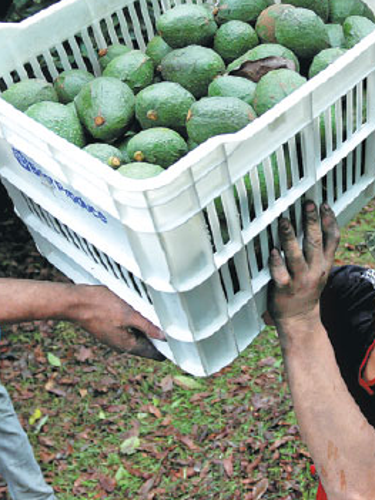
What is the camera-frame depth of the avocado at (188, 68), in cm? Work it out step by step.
Edges: (166, 54), (214, 79)
Actual span across the view ≈ 16.2 cm
Span in pixels = √((214 − 166)² + (79 − 54)²) = 54 px
Focal length ≈ 650 px
Depth = focal length × actual span / span in pixels = 650 × 16.2 / 54 = 195.0 cm
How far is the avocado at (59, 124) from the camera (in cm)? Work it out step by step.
Edges: (28, 107), (86, 144)
Actual span across the view ≈ 19.4 cm
Span in pixels = √((86 − 28)² + (144 − 107)²) = 69 px
Depth = focal length × actual span / span in pixels = 650 × 19.4 / 69 = 182.8 cm
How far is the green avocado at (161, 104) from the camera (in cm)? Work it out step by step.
Edges: (135, 101), (195, 101)
Actual span across the view ≈ 17.2 cm
Span in pixels = 195 − 135 = 60 px
Depth = focal length × actual span / span in pixels = 650 × 17.2 / 60 = 186.3 cm
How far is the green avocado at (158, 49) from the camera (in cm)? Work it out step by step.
Edges: (154, 67), (172, 49)
Actual span across the view ≈ 8.4 cm
Span in pixels = √((172 − 154)² + (67 − 49)²) = 25 px
Depth = focal length × actual span / span in pixels = 650 × 8.4 / 25 = 218.4 cm
